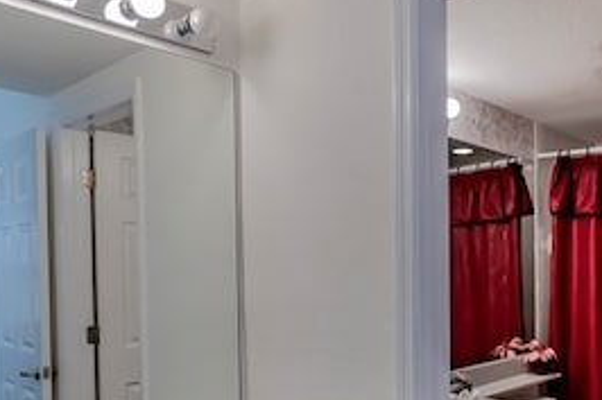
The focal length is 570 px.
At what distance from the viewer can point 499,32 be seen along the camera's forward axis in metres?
2.04

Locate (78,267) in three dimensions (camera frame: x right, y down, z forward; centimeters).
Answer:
(-58, 21, 177)

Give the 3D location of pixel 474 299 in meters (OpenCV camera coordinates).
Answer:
(0.86, 0.49, 2.63)

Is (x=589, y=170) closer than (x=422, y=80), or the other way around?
(x=422, y=80)

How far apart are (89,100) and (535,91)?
1.83m

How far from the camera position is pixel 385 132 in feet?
4.57

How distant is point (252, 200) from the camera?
1.79 meters

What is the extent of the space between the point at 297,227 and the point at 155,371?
637mm

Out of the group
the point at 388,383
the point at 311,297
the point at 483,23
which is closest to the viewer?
the point at 388,383

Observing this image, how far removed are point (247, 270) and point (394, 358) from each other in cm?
62

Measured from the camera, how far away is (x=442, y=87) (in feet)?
4.59

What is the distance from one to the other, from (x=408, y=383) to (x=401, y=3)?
89 cm

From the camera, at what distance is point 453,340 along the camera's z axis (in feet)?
8.09

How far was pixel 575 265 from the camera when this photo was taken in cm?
274

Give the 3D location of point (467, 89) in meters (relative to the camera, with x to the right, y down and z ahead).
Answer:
(0.78, -0.50, 2.60)

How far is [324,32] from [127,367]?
1.10m

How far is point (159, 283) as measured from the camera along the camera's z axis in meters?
1.83

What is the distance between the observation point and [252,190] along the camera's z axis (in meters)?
1.79

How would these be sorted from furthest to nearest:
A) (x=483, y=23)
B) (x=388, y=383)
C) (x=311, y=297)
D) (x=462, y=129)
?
(x=462, y=129)
(x=483, y=23)
(x=311, y=297)
(x=388, y=383)

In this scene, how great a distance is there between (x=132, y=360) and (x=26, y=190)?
537 mm

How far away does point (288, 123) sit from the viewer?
1687mm

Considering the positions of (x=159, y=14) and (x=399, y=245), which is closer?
(x=399, y=245)

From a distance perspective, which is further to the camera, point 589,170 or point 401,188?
point 589,170
